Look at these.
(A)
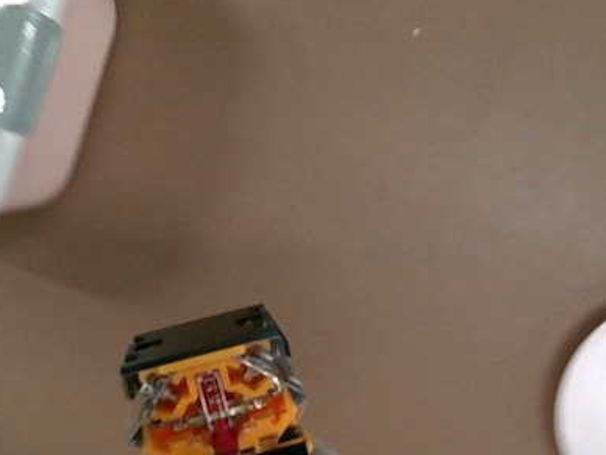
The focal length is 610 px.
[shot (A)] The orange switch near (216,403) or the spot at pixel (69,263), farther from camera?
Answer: The spot at pixel (69,263)
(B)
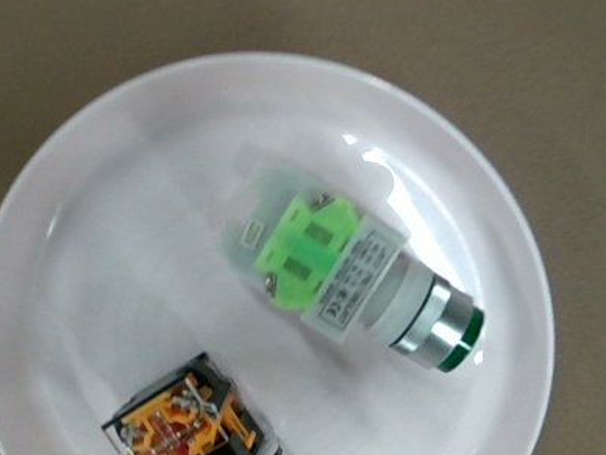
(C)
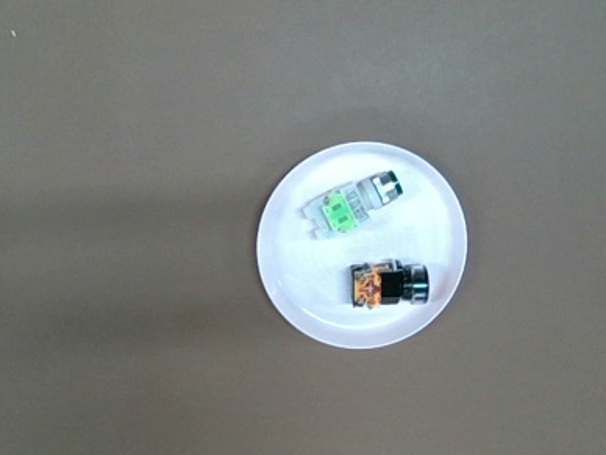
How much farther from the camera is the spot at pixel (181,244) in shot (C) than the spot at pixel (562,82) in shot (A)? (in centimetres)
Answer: 8.8 centimeters
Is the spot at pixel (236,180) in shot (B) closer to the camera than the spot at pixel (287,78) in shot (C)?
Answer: Yes
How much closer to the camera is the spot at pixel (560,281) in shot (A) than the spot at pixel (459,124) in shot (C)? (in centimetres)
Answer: 7.3 centimeters
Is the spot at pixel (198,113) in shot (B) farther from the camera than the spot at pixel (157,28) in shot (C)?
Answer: No
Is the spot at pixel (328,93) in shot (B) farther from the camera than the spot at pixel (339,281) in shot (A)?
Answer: No
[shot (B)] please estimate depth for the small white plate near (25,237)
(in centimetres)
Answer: ~19.3 centimeters
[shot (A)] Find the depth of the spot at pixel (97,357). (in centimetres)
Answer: ~49.0 centimeters
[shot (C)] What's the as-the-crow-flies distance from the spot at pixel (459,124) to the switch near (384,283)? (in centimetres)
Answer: ~15.3 centimeters
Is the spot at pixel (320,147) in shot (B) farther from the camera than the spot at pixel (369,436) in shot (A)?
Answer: No
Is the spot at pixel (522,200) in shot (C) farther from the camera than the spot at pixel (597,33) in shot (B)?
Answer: Yes
